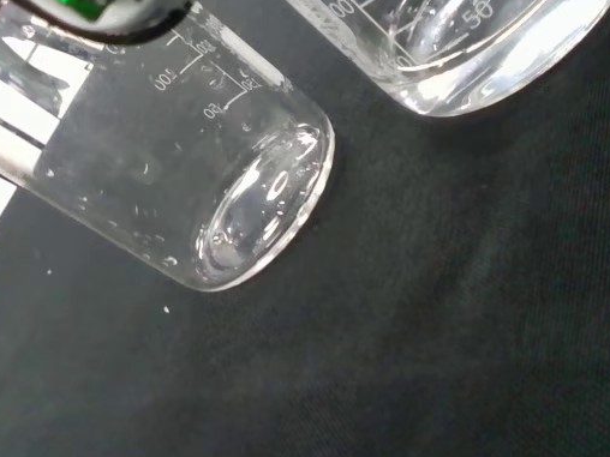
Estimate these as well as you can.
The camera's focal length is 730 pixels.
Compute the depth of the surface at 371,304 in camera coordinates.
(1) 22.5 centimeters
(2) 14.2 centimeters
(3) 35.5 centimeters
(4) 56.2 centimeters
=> (2)
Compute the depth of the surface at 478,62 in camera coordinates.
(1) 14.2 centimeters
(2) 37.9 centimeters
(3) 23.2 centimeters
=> (1)
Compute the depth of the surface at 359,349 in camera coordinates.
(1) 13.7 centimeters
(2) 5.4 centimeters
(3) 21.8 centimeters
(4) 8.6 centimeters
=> (1)
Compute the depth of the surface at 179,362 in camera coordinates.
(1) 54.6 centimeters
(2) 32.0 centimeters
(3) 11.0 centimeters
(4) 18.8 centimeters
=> (4)
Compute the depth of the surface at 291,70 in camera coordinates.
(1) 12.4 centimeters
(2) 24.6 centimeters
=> (2)
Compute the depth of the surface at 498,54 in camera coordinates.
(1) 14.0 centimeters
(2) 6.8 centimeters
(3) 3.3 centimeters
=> (1)
